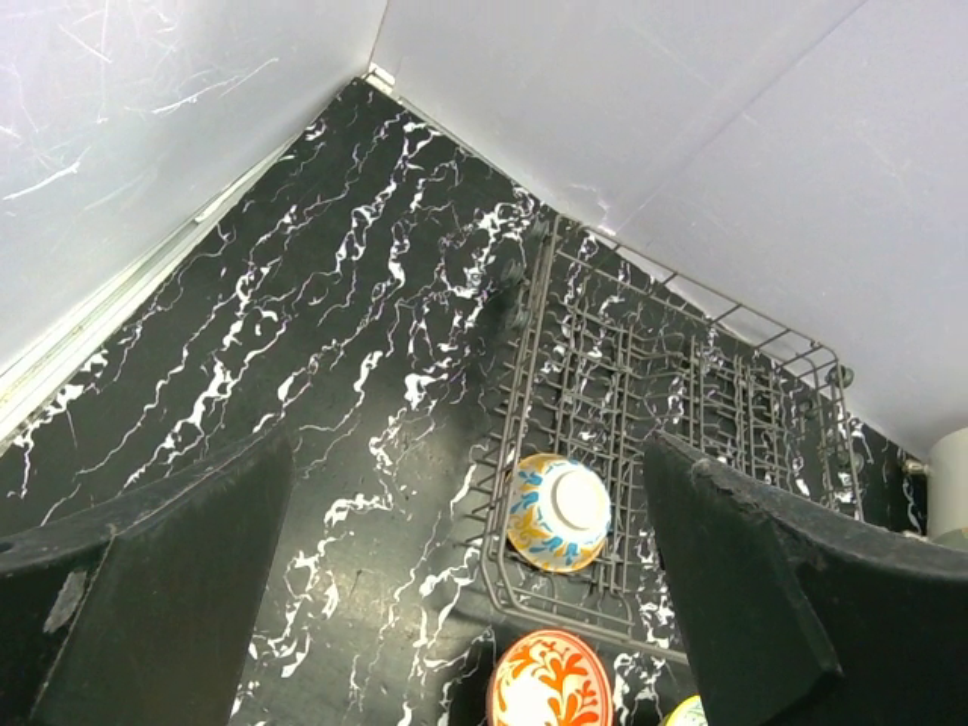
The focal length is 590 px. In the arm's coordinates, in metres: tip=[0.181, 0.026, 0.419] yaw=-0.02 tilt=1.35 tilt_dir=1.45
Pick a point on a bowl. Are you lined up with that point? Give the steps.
Bowl: at (560, 518)
Spot straight below the gripper: (269, 588)
Gap right in the image ≈ 0.245 m
Gap up in the image ≈ 0.069 m
Image right, in the arm's axes = (cos(yaw), sin(yaw)) = (cos(-0.02), sin(-0.02)) = (1.000, -0.020)
Image up, in the arm's axes = (-sin(yaw), cos(yaw)) = (0.020, 1.000)
Move = gap right × image right + gap up × image up = 0.245 × (1.000, -0.020) + 0.069 × (0.020, 1.000) = (0.246, 0.064) m
New position = tip + move = (0.181, 0.026) + (0.246, 0.064) = (0.427, 0.090) m
Distance to move = √(0.246² + 0.064²) = 0.254 m
Lined up (within 0.02 m)? 0.254 ≥ 0.02, so no
